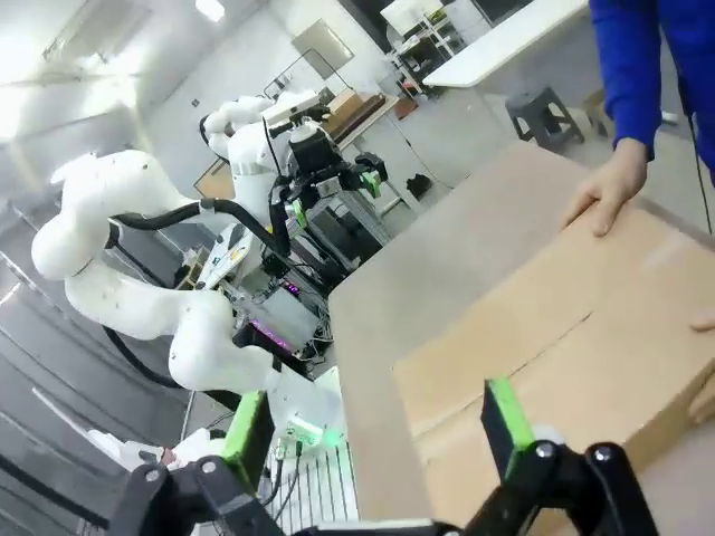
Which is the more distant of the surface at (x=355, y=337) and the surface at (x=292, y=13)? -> the surface at (x=292, y=13)
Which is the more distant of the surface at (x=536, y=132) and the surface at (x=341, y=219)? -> the surface at (x=341, y=219)
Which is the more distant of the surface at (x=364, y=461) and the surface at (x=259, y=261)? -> the surface at (x=259, y=261)
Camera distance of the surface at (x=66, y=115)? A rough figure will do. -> The surface at (x=66, y=115) sits about 2.5 metres away.
